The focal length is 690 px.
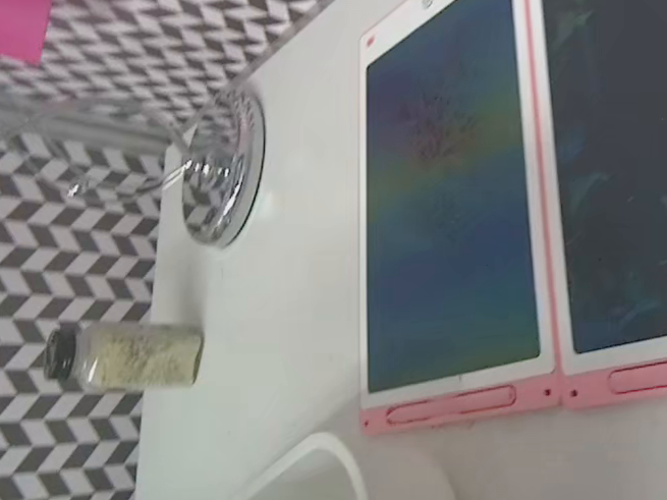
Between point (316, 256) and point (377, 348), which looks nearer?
point (377, 348)

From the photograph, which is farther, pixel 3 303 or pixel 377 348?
pixel 3 303

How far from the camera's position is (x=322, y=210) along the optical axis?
22.06 inches

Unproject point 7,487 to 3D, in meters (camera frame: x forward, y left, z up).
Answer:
(0.860, 0.310, -0.218)

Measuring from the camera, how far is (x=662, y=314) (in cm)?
27.3

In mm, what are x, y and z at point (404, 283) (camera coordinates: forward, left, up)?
(439, -48, -19)

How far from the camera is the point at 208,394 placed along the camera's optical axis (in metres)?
0.69

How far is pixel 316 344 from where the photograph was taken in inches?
21.18

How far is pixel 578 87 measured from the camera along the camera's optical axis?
325mm

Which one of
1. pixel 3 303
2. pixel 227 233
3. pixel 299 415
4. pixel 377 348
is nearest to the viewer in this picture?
pixel 377 348

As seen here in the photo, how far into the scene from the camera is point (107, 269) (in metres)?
0.89

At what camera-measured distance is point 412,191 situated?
44.4cm

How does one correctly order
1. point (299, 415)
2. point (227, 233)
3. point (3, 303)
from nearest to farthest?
point (299, 415) → point (227, 233) → point (3, 303)

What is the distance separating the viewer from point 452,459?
386 mm

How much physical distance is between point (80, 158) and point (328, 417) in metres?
0.50

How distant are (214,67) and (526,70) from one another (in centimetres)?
44.5

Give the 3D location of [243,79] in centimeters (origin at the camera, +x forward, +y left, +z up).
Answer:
(73.3, 8.2, 16.2)

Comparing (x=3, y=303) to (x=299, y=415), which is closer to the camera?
(x=299, y=415)

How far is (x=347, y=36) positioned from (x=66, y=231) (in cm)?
45.3

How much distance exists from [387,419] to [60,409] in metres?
0.54

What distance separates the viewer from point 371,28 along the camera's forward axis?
516 millimetres

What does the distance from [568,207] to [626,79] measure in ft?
0.21

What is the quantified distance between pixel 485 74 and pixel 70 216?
605 millimetres
